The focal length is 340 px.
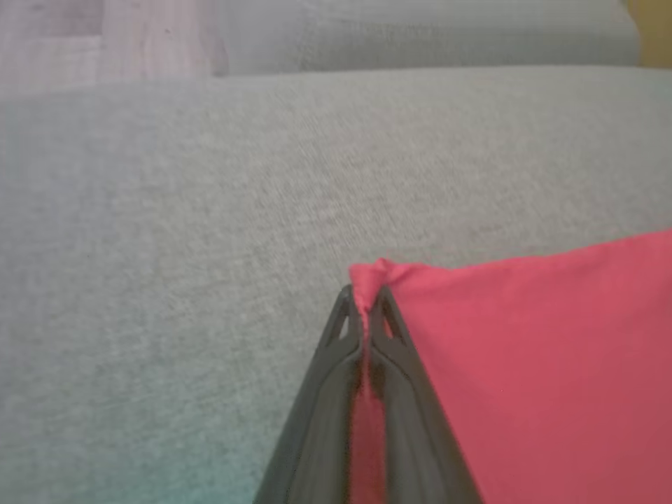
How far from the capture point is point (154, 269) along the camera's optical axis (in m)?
0.118

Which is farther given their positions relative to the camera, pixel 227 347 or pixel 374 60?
pixel 374 60

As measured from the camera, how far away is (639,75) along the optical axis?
0.268m

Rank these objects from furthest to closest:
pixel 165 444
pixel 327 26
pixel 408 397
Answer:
pixel 327 26, pixel 165 444, pixel 408 397

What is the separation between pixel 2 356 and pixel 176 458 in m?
0.060

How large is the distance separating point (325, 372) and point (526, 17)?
1.576ft

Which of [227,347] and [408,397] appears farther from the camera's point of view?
[227,347]

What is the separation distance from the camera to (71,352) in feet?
0.333

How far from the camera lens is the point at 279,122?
6.74 inches

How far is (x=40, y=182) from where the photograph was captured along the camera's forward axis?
0.137 m

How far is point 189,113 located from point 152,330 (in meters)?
0.111

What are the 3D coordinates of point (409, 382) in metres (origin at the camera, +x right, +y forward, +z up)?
(0.015, 0.068, -0.027)

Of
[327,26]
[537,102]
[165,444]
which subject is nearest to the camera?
[165,444]

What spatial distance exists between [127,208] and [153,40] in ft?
2.945

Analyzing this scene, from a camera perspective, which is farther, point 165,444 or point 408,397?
point 165,444

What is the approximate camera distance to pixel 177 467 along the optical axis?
0.088 meters

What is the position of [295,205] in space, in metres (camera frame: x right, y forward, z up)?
(-0.016, 0.139, 0.018)

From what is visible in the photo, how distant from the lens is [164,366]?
0.101 meters

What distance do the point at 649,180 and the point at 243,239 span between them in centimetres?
21.4

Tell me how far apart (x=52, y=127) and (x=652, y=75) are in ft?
1.408

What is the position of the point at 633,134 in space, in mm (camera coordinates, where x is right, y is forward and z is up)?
(187, 199, 75)

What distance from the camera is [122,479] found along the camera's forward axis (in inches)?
3.36

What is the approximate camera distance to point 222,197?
138 mm
